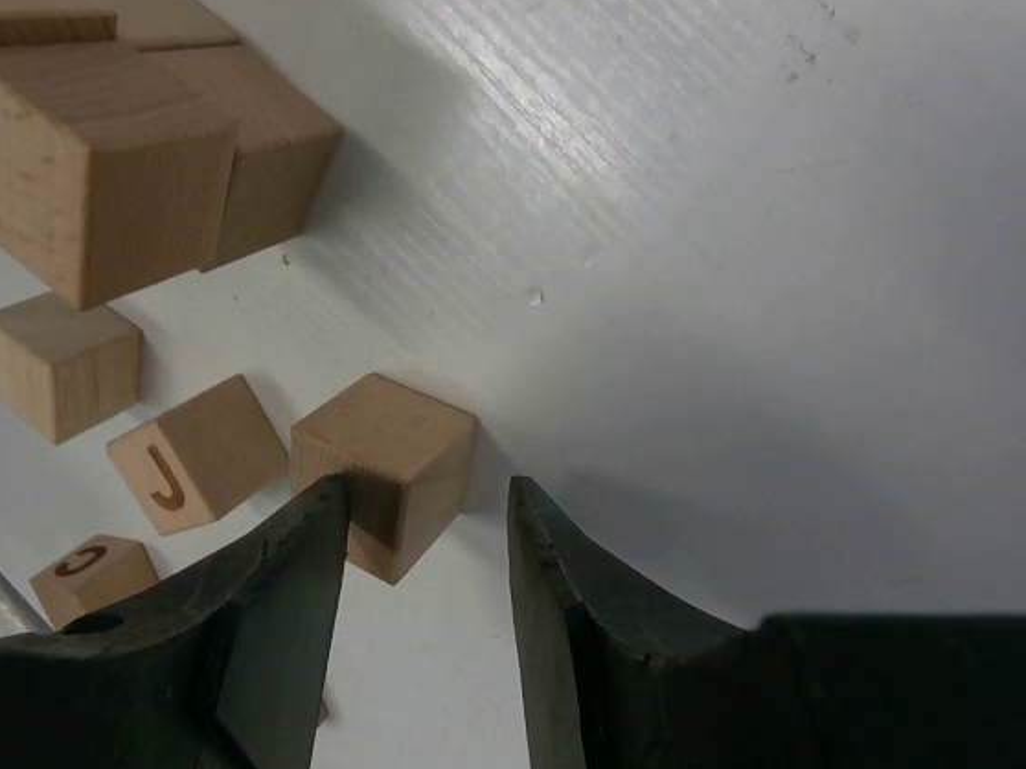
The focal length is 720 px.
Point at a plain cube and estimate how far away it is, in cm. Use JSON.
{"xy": [96, 159], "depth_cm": 10.0}
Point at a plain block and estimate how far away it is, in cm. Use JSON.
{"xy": [403, 444], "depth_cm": 14.9}
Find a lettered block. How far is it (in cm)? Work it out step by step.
Location: (193, 462)
Endpoints: (135, 496), (269, 423)
Size in the image = √((269 - 135)² + (496 - 423)²) = 153 px
Actual size ≈ 4.0 cm
Depth = focal length · actual size / size in the image = 720 · 4.0 / 153 = 18.8 cm
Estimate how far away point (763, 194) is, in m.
0.113
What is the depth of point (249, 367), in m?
0.193
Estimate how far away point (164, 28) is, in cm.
13.8
